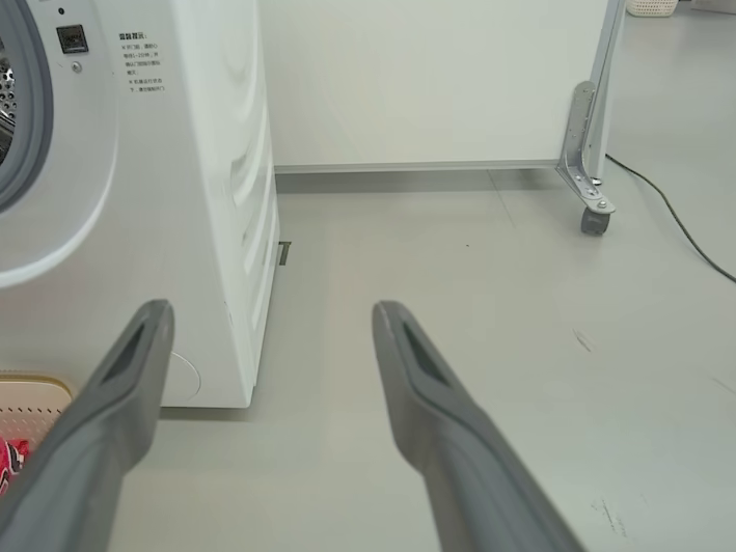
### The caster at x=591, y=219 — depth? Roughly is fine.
Maybe 102 centimetres.

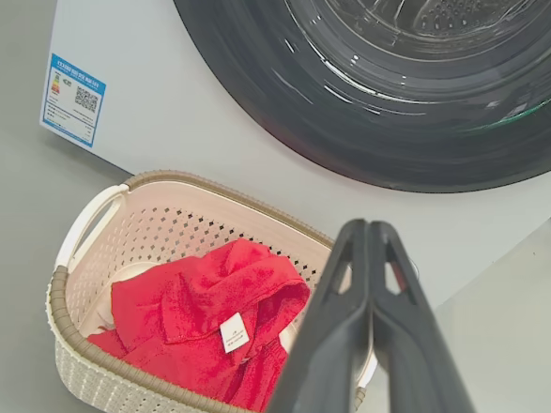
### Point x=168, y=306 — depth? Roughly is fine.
Maybe 43 centimetres.

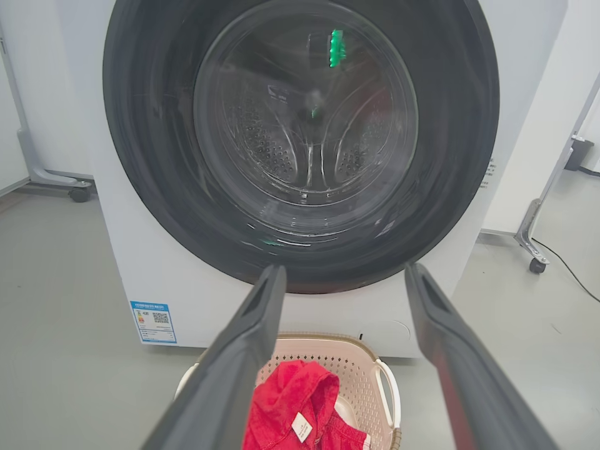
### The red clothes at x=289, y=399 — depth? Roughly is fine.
Maybe 40 centimetres.

